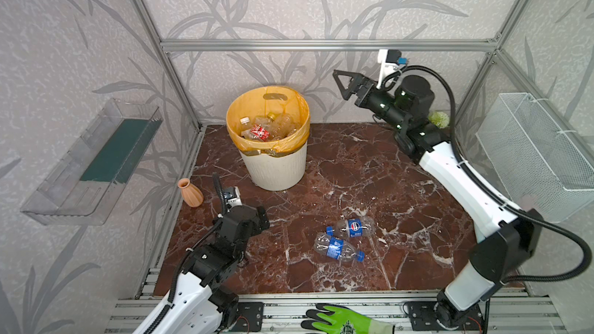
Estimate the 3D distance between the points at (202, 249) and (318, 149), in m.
0.670
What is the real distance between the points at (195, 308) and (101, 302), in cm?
42.0
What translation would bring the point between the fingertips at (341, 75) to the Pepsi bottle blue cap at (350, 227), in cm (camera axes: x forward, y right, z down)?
18.6, 4.7, 43.5
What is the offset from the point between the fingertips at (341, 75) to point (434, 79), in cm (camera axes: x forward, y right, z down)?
-5.1, 21.0, 2.1
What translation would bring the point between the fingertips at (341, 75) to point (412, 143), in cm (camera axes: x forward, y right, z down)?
-12.1, 13.4, 17.1
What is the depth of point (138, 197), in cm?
87.7
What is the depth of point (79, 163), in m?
0.654
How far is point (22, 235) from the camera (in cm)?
53.0
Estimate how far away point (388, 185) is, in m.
1.029
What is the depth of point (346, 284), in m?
0.808
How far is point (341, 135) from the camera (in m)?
1.194
